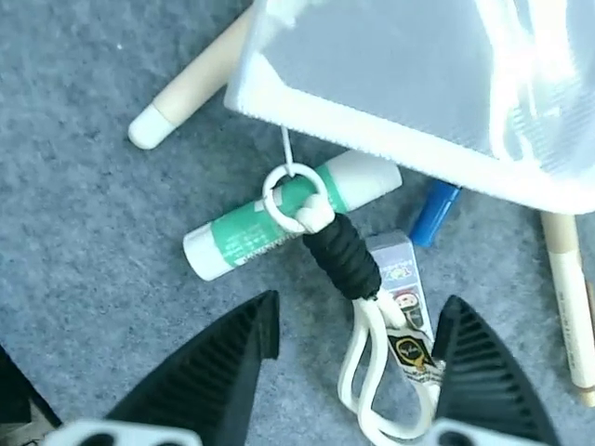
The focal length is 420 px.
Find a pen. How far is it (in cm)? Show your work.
Position in the image: (191, 87)
Edges: (135, 143), (245, 38)
Size in pixels = √((245 - 135)² + (143 - 38)²) = 152 px
Physical size ≈ 5.3 cm
Depth = focal length · physical size / size in pixels = 420 · 5.3 / 152 = 14.6 cm
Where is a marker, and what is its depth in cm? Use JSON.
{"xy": [431, 212], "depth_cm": 15.8}
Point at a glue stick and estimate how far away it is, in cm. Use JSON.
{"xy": [251, 229], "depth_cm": 14.9}
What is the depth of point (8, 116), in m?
0.153
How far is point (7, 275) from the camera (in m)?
0.170
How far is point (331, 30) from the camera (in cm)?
14.7
